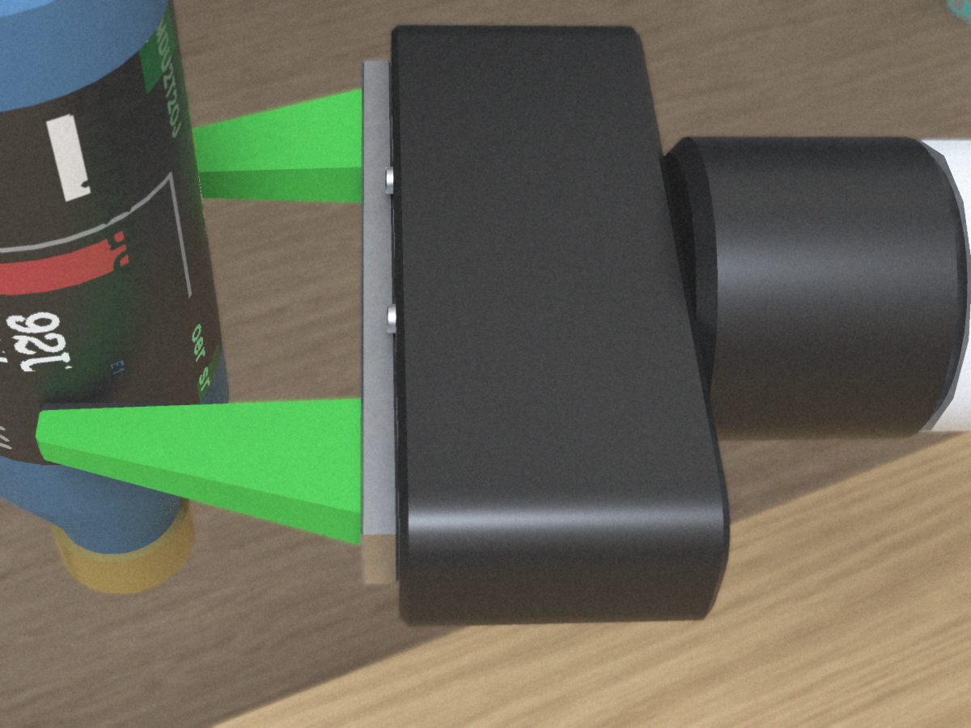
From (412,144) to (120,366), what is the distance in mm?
68

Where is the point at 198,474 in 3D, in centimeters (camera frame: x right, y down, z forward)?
(-4.7, 1.8, 23.5)

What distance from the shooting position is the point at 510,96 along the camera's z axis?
0.28 metres

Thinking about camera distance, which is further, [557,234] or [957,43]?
[957,43]

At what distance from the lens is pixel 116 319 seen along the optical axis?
0.772 ft

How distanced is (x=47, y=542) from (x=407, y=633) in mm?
390

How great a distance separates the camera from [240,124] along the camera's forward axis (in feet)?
0.95

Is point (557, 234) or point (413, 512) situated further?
point (557, 234)

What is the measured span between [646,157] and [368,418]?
0.246 ft

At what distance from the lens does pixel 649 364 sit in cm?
23.8

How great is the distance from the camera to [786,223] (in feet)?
0.80

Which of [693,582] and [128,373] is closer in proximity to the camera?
[693,582]

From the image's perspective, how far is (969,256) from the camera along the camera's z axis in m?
0.25

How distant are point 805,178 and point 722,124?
6.069 ft

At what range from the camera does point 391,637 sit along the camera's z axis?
1.44m

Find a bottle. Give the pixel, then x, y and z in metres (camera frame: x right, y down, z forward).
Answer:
(100, 268), at (-0.060, -0.015, 0.225)

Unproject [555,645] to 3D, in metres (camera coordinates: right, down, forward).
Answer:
(0.029, 0.117, 0.600)

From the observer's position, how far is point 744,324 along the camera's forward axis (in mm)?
244
